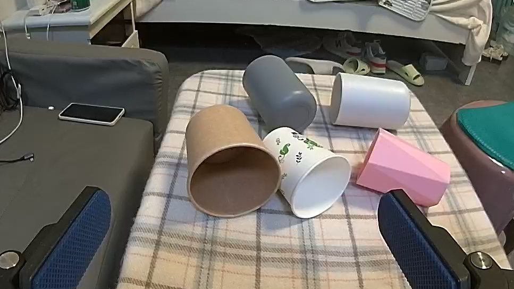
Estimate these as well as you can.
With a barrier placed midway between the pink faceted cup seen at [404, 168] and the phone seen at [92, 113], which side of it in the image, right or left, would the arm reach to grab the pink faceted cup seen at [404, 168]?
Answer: Right.
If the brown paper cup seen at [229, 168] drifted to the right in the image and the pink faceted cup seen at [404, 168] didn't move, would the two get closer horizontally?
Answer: Yes.
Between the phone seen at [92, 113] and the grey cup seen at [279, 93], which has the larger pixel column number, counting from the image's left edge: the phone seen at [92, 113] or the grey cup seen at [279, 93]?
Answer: The grey cup.
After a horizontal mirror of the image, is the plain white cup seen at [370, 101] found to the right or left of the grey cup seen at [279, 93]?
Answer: Left.
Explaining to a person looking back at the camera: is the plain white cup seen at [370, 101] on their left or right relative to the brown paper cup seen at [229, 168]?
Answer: Left.
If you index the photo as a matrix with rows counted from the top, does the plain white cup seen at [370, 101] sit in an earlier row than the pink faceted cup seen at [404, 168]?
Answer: Yes.
